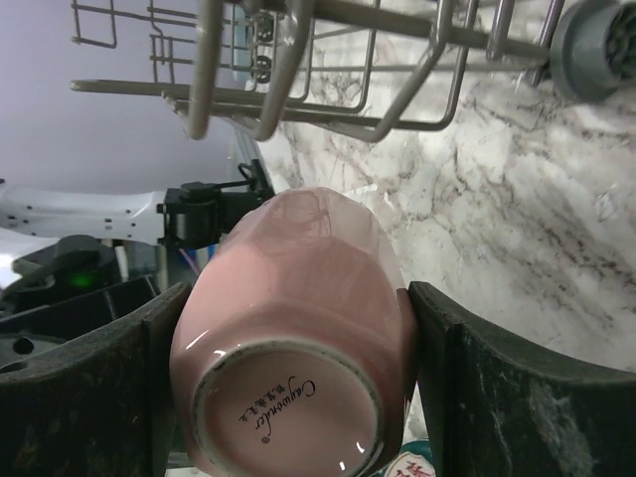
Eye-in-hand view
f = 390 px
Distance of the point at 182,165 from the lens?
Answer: 82.8 cm
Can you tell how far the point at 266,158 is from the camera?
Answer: 59.0 cm
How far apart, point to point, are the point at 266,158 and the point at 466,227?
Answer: 41.6 cm
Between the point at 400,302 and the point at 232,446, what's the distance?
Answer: 6.0 cm
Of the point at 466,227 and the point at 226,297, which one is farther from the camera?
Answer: The point at 466,227
